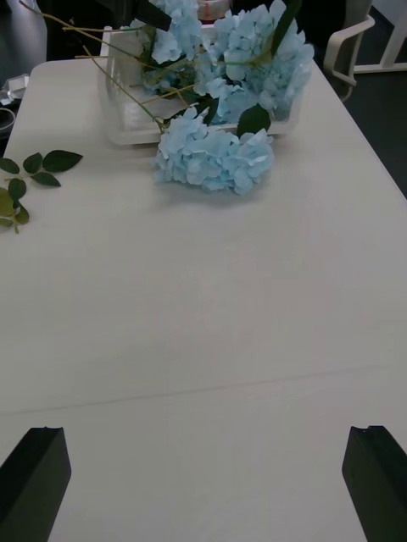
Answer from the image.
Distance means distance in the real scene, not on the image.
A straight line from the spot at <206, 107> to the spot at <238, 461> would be 51.9 cm long.
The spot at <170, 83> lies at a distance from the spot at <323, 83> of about 38.0 cm.
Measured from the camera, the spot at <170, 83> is 72.0 cm away.
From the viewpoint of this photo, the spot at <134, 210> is 56.7 cm away.
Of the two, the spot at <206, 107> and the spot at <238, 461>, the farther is the spot at <206, 107>.
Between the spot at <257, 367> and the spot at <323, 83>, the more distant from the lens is the spot at <323, 83>.
